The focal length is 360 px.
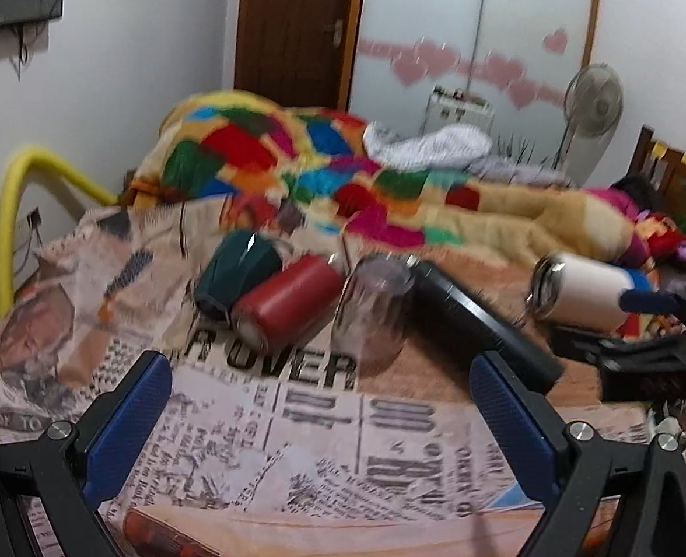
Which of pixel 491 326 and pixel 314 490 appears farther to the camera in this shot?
pixel 491 326

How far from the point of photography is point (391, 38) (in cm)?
177.0

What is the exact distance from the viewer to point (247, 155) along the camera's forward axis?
72.4cm

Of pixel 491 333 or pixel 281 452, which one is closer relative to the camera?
pixel 281 452

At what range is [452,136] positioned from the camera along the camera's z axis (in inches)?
41.11

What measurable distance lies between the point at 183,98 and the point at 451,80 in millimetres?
1713

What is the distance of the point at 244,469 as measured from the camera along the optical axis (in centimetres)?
24.5

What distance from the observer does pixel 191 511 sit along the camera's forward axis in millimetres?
208

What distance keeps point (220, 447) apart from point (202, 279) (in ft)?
0.533

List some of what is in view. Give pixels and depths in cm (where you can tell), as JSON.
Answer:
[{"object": "red cup", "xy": [288, 305], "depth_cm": 32.4}, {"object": "dark green cup", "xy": [238, 273], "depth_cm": 33.7}, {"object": "white cup", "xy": [583, 294], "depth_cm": 35.8}, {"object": "clear cup", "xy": [370, 314]}, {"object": "black cylinder", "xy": [483, 326], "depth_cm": 31.5}, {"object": "patchwork quilt", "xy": [332, 168], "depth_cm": 89.4}]

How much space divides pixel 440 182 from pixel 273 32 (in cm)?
229.8

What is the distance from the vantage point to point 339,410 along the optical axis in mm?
299

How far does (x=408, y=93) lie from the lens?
1.962 meters

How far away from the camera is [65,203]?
1.112 metres

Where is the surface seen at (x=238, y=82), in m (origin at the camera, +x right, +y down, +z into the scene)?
(-0.840, -1.589, 2.515)

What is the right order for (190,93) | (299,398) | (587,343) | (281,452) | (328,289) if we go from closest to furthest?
(587,343)
(281,452)
(299,398)
(328,289)
(190,93)

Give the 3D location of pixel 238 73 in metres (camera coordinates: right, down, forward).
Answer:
(-0.834, -1.648, 2.468)

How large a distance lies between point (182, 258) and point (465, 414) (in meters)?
0.515
